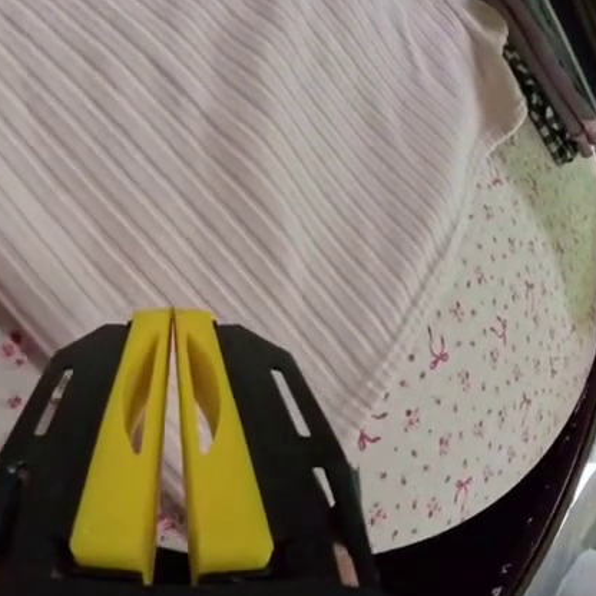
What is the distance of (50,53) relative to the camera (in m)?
0.174

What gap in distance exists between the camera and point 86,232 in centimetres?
17.7

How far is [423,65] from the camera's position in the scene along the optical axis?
0.359 metres

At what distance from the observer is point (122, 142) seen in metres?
0.192

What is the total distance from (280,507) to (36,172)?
19.0cm

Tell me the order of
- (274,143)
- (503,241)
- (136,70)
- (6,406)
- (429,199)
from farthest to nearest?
(503,241), (429,199), (274,143), (136,70), (6,406)

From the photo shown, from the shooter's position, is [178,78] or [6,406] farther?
[178,78]

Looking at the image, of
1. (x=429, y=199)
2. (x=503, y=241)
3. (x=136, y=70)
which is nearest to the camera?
(x=136, y=70)

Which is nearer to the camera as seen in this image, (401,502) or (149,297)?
(149,297)

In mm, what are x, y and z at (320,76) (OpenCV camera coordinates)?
(25, -162, 279)

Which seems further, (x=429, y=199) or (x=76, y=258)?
(x=429, y=199)

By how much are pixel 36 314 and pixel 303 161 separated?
0.610ft

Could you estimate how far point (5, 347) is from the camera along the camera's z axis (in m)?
0.153

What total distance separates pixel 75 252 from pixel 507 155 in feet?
1.586

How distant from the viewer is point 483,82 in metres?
0.409

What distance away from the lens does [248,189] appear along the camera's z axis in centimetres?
23.0

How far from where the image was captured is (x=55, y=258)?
0.168 metres

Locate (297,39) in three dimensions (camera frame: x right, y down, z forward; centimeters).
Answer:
(1.1, -19.3, 27.4)

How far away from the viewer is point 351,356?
0.835 ft

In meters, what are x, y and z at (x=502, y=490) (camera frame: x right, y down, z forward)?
(0.221, 0.185, 0.370)

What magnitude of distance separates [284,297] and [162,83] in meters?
0.145

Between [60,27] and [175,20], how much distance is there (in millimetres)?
75

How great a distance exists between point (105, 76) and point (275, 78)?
0.378 ft
